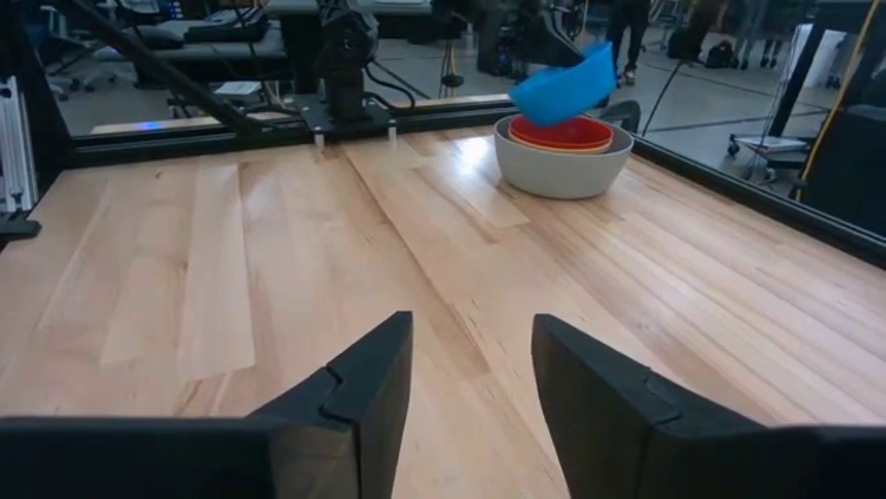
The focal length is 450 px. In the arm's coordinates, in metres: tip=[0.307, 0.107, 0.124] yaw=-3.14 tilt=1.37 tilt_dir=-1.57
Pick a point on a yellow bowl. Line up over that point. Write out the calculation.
Yellow bowl: at (598, 150)
Where the gripper would land: below the picture
Gap right in the picture ≈ 0.165 m
Gap up in the picture ≈ 0.397 m
Picture right, in the arm's axes = (cos(yaw), sin(yaw)) = (cos(-3.14), sin(-3.14)) = (-1.000, -0.002)
Picture up, in the arm's axes = (-sin(yaw), cos(yaw)) = (0.002, -1.000)
Move = gap right × picture right + gap up × picture up = 0.165 × (-1.000, -0.002) + 0.397 × (0.002, -1.000) = (-0.164, -0.397) m
Target = tip + move = (0.307, 0.107) + (-0.164, -0.397) = (0.143, -0.290) m
Distance to move = √((-0.164)² + (-0.397)²) = 0.430 m
Lined up to begin with (within 0.02 m)? 0.430 ≥ 0.02, so no
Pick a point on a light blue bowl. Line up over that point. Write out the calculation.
Light blue bowl: at (561, 90)
Where the gripper would land: below the picture
Gap right in the picture ≈ 0.119 m
Gap up in the picture ≈ 0.412 m
Picture right, in the arm's axes = (cos(yaw), sin(yaw)) = (cos(-3.14), sin(-3.14)) = (-1.000, -0.002)
Picture up, in the arm's axes = (-sin(yaw), cos(yaw)) = (0.002, -1.000)
Move = gap right × picture right + gap up × picture up = 0.119 × (-1.000, -0.002) + 0.412 × (0.002, -1.000) = (-0.118, -0.412) m
Target = tip + move = (0.307, 0.107) + (-0.118, -0.412) = (0.189, -0.305) m
Distance to move = √((-0.118)² + (-0.412)²) = 0.429 m
Lined up to begin with (within 0.02 m)? 0.429 ≥ 0.02, so no
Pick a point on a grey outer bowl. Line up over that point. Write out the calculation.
Grey outer bowl: at (561, 175)
Where the gripper would land: below the picture
Gap right in the picture ≈ 0.121 m
Gap up in the picture ≈ 0.372 m
Picture right, in the arm's axes = (cos(yaw), sin(yaw)) = (cos(-3.14), sin(-3.14)) = (-1.000, -0.002)
Picture up, in the arm's axes = (-sin(yaw), cos(yaw)) = (0.002, -1.000)
Move = gap right × picture right + gap up × picture up = 0.121 × (-1.000, -0.002) + 0.372 × (0.002, -1.000) = (-0.120, -0.372) m
Target = tip + move = (0.307, 0.107) + (-0.120, -0.372) = (0.187, -0.265) m
Distance to move = √((-0.120)² + (-0.372)²) = 0.391 m
Lined up to begin with (within 0.02 m)? 0.391 ≥ 0.02, so no
